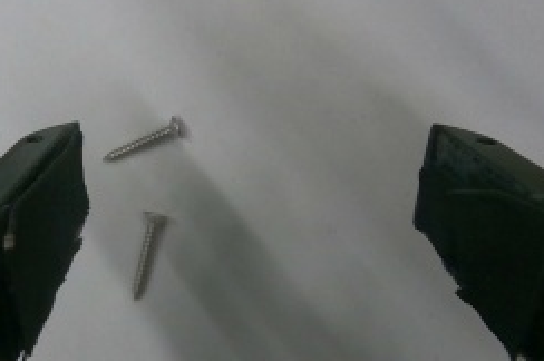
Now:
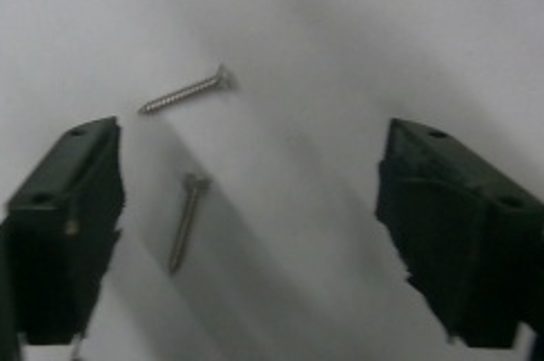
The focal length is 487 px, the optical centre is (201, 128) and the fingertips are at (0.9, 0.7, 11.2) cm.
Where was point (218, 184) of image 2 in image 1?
[175, 220]
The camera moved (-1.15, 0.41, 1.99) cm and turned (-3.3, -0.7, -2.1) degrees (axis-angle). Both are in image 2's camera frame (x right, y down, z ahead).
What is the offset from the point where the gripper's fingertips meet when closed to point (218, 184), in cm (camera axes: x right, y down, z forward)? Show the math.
Same point in image 1: (175, 220)
Lens distortion: small
Without the rotation = (175, 220) rotated by (3.3, 0.7, 2.1) degrees = (178, 190)
Disparity in x = 178 - 218 = -40 px
Pixels from centre = 178 - 201 = -23 px
Depth = (focal length · move right - pixels from centre · move ahead) / disparity = (487 · (-1.15) - (-23) · 1.99) / (-40) = (-560.05 - (-45.77)) / (-40) = -514.28 / (-40) = 12.9 cm
Right of the camera = (x - centre x) · depth / focal length = (218 - 201) · 12.9 / 487 = 0.5 cm
Down from the camera = (y - centre y) · depth / focal length = (184 - 128) · 12.9 / 487 = 1.5 cm
From the fingertips = (right, down, depth) - fingertips = (0.5, 1.5, 12.9) - (0.9, 0.7, 11.2) = (-0.4, 0.8, 1.7) cm
Would the fingertips close on that exact spot? maybe
